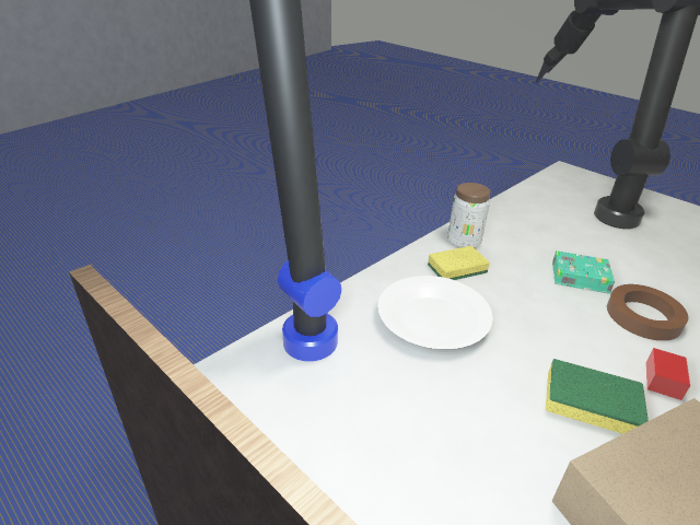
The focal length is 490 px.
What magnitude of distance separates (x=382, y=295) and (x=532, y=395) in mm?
261

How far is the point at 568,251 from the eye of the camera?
3.029 feet

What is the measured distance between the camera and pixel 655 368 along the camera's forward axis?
2.044ft

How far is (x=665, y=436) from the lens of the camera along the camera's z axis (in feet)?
1.591

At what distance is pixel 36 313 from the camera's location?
168.0 cm

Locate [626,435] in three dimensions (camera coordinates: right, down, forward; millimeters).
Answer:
(287, 180, 486)

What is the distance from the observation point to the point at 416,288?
0.789 meters

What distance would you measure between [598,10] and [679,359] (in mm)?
823

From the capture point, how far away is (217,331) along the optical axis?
1622 mm

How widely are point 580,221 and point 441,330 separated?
517mm

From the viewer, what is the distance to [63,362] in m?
1.498

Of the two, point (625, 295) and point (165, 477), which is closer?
point (165, 477)

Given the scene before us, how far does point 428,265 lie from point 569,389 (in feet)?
1.116

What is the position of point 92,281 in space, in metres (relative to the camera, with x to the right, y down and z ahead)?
(-0.247, 0.019, 0.488)

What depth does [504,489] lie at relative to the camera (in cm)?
51.2

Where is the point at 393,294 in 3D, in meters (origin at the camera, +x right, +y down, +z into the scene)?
(0.071, 0.052, 0.768)

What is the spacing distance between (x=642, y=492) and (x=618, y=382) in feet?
0.648

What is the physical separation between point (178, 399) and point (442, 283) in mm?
499

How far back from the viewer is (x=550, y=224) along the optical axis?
3.314 ft
